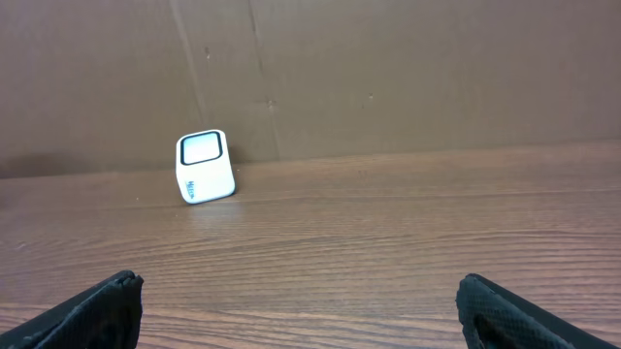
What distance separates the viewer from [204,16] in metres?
0.556

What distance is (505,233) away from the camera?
0.365 metres

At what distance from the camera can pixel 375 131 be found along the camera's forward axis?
598 millimetres

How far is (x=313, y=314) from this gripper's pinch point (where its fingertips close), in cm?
23.1

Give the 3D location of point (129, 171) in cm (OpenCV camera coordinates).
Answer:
(-41.0, -0.5, 72.1)

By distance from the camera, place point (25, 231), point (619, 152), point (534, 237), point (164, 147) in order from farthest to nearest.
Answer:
point (164, 147)
point (25, 231)
point (619, 152)
point (534, 237)

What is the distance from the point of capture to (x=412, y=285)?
12.43 inches

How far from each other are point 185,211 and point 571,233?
0.524 metres

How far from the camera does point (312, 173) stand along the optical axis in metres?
0.581

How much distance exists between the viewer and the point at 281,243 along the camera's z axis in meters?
0.406

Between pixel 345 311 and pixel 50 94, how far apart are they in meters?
0.783

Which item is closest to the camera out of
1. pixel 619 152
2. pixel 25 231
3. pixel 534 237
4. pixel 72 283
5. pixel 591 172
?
pixel 534 237

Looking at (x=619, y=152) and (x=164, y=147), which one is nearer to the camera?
(x=619, y=152)

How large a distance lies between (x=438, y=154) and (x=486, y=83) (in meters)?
0.142

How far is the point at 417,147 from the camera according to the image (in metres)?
0.599

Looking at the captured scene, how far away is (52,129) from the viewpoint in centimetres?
73.3

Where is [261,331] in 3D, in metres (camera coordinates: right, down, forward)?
(-0.043, 0.148, 0.294)

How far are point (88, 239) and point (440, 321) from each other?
0.498m

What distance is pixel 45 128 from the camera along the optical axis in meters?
0.736

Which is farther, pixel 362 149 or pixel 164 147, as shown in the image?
pixel 164 147

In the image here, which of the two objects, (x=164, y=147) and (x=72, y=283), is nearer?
(x=72, y=283)

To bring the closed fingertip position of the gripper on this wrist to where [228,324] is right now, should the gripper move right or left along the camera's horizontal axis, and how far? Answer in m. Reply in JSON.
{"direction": "left", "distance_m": 0.077}

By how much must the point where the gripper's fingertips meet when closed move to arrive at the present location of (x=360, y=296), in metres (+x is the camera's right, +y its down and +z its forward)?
(0.053, 0.088, 0.219)

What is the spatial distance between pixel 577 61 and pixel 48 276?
2.747 ft

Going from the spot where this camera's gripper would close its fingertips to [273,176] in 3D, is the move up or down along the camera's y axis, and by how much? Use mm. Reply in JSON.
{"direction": "up", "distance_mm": 28}

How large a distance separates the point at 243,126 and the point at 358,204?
0.305 meters

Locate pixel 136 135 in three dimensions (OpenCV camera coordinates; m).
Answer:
(-0.381, -0.085, 0.696)
